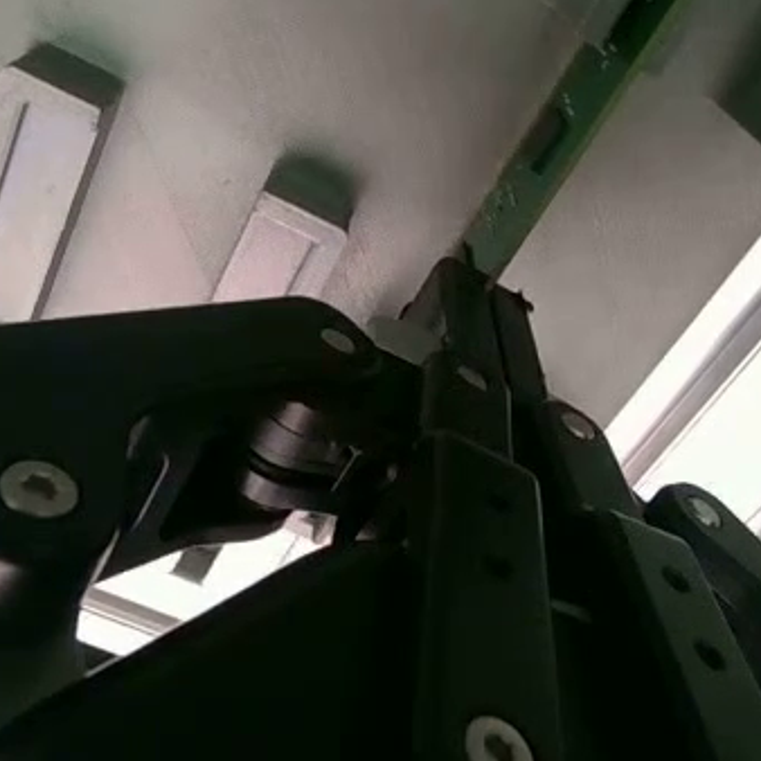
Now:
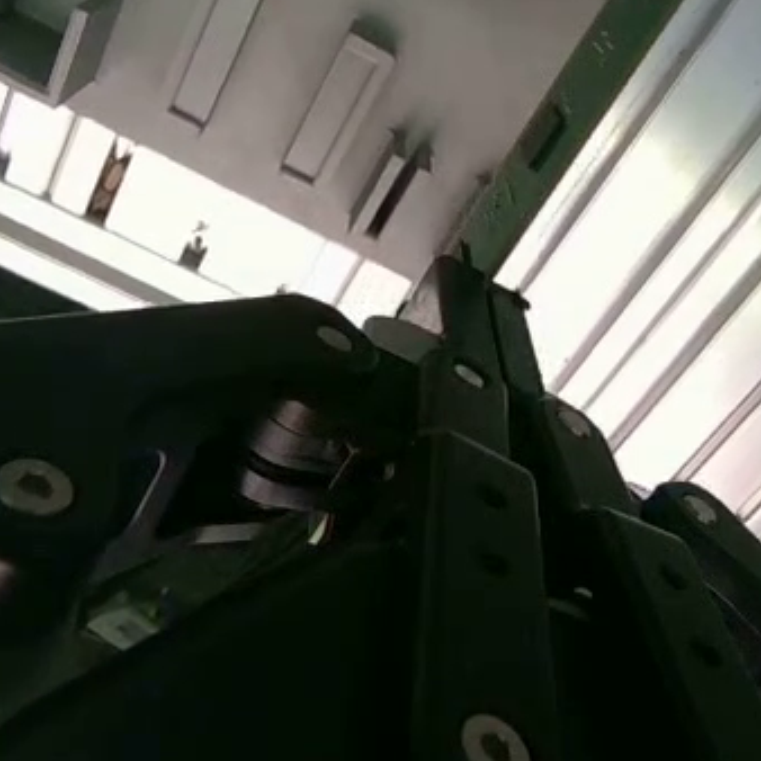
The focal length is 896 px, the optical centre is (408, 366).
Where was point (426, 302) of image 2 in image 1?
moved
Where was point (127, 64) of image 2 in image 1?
out of view
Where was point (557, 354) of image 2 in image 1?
hidden
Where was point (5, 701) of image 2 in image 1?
on the gripper
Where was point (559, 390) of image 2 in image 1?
hidden
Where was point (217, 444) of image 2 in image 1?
on the gripper
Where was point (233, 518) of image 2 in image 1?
on the gripper
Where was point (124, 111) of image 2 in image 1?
out of view
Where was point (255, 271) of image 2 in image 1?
hidden
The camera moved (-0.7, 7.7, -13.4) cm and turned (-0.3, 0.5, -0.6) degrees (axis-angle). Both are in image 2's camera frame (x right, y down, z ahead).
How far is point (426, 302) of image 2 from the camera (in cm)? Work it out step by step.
Match in image 1: it moved, so can't triangulate
Depth: about 16.0 cm
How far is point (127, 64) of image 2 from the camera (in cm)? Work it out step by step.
Match in image 1: out of view, so can't triangulate
Depth: about 30.8 cm
